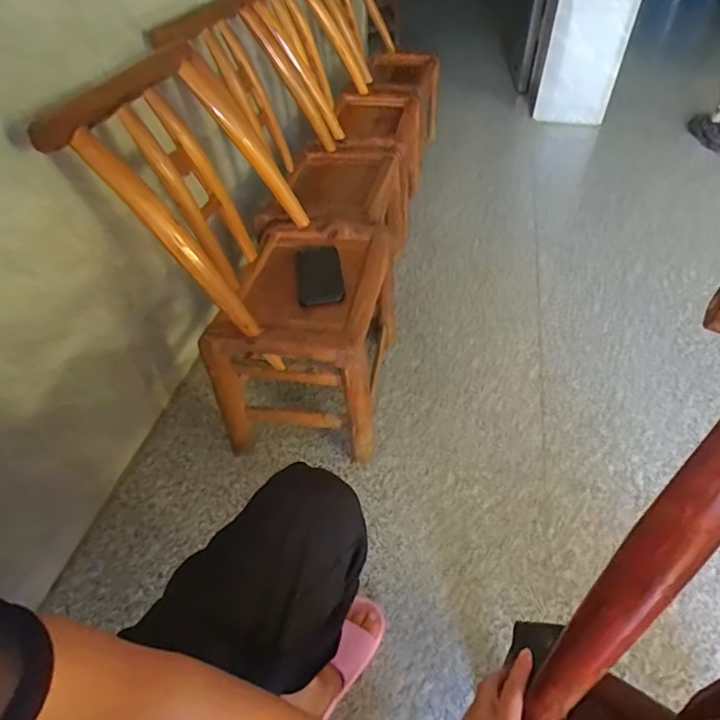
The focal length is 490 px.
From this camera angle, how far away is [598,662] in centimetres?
34.8

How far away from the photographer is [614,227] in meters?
1.507

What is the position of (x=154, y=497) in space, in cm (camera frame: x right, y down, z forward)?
(-37.2, 24.9, 88.1)

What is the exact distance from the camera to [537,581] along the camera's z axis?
0.789 m

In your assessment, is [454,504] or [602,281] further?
[602,281]

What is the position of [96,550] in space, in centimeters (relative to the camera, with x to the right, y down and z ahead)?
(-44.5, 32.3, 82.4)

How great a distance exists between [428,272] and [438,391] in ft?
1.230

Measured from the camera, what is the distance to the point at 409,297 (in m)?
1.248

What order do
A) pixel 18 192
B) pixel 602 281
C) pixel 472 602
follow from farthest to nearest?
pixel 602 281, pixel 472 602, pixel 18 192

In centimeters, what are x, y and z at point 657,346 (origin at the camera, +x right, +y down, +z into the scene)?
(69.0, -3.1, 113.1)

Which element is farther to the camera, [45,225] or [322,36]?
[322,36]

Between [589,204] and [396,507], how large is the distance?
49.90 inches

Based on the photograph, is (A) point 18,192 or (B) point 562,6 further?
(B) point 562,6

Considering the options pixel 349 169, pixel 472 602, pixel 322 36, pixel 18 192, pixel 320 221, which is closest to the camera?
pixel 18 192

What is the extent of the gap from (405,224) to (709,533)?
110.2cm

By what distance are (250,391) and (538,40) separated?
2.029 meters

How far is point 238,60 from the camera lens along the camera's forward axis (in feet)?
3.118

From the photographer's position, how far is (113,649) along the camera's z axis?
0.901 ft

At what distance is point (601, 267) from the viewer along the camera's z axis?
52.88 inches

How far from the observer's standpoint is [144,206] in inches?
24.20

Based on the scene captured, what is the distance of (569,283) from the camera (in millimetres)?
1291

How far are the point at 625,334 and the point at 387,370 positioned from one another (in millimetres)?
579

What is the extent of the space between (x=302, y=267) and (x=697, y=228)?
52.35 inches
